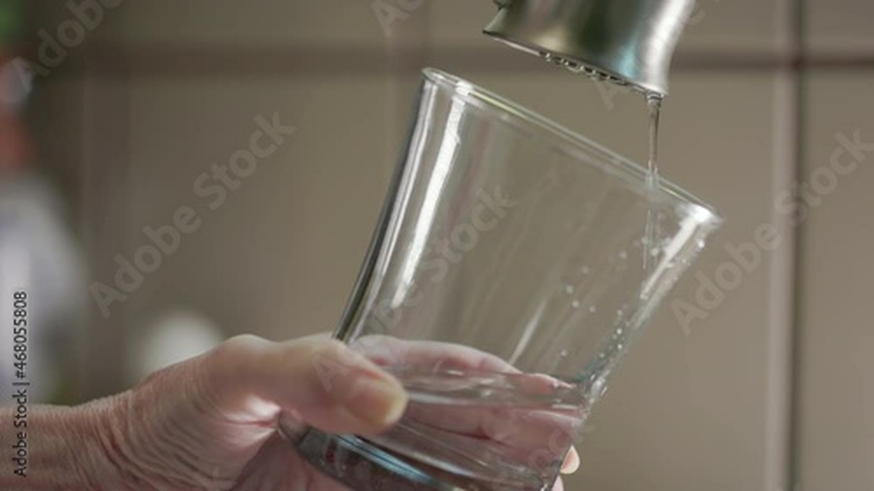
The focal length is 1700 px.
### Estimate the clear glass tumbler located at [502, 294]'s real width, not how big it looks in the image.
Approximately 69 millimeters

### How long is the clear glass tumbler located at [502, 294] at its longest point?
Approximately 98 millimeters

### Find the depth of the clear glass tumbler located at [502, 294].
Approximately 430 millimeters

